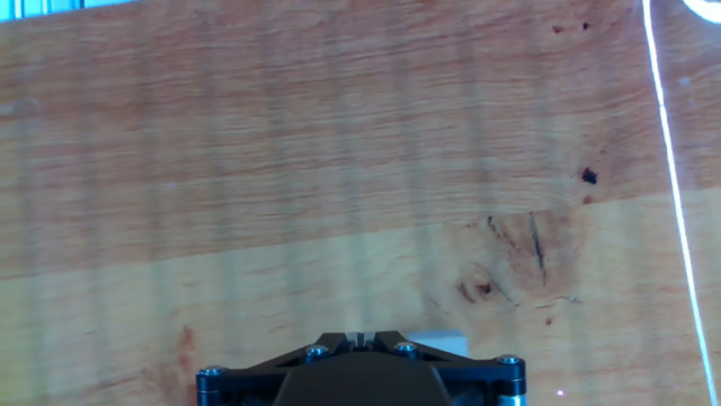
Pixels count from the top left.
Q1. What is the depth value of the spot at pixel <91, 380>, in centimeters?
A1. 29.8 cm

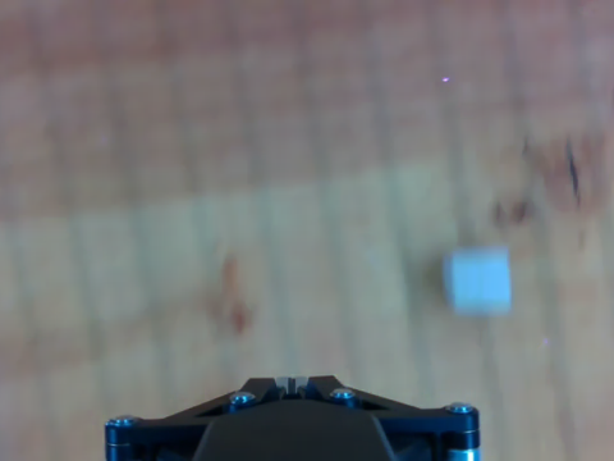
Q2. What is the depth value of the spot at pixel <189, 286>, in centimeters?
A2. 36.2 cm

